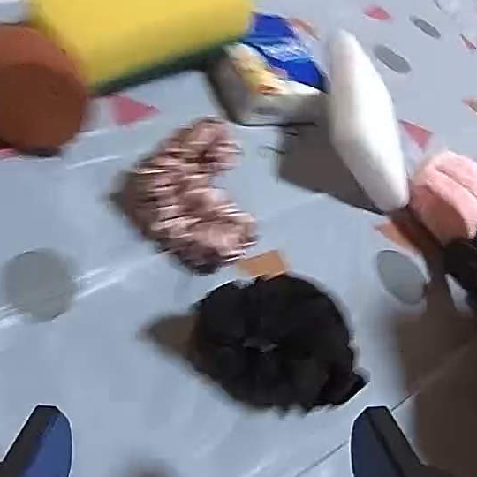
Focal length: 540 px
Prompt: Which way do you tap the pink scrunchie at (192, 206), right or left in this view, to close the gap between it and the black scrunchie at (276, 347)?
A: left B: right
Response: B

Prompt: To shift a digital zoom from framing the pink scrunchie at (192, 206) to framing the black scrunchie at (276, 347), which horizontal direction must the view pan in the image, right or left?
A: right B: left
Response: A

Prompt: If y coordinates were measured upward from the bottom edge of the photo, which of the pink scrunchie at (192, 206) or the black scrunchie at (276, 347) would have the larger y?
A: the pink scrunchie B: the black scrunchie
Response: A

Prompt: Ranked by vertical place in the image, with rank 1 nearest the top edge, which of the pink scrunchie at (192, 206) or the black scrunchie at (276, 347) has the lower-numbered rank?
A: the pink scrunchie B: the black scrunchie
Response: A

